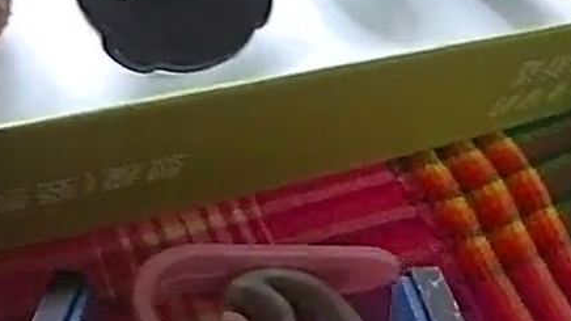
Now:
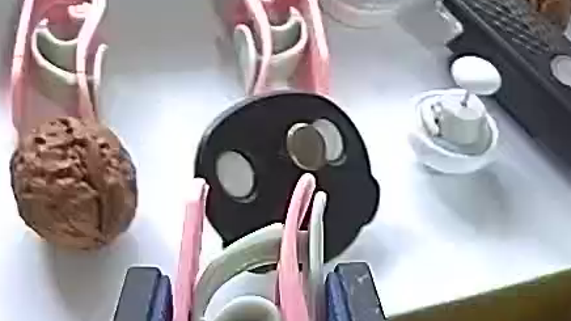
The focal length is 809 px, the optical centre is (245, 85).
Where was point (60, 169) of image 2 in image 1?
out of view
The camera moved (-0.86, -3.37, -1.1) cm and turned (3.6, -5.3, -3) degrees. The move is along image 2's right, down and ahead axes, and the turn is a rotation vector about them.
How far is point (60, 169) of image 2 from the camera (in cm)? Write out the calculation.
In image 1: out of view, so can't triangulate
Depth ≈ 16.3 cm
